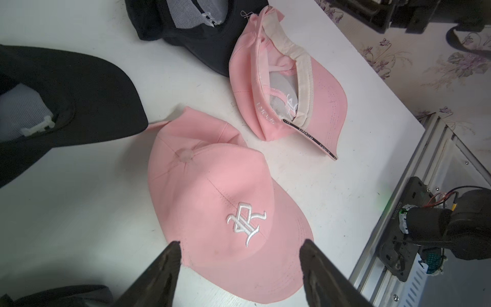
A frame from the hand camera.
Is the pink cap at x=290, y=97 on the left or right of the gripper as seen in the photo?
right
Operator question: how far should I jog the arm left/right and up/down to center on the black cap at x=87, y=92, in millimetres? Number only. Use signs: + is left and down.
(+207, -50)
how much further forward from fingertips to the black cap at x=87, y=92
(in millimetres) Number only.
177
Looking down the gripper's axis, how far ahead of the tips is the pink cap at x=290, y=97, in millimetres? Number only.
277
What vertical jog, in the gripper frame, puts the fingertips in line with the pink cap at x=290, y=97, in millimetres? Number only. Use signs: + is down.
-25
